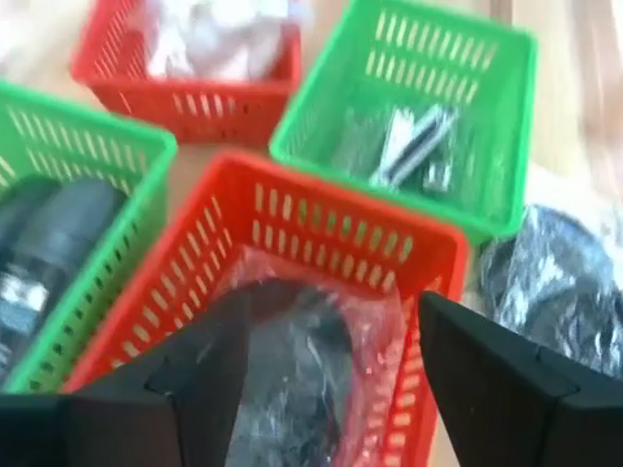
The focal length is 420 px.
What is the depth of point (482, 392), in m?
0.076
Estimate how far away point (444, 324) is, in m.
0.089
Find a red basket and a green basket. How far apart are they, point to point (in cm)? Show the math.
Red basket: at (261, 206), depth ≈ 19.7 cm
Green basket: at (413, 56), depth ≈ 27.6 cm
Gap in the image plane ≈ 14.0 cm
Depth gap = 27.6 - 19.7 = 7.9 cm
Total distance = sqrt(gap in the image plane^2 + depth gap^2) = sqrt(14.0^2 + 7.9^2) = 16.1 cm
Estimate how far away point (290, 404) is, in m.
0.161
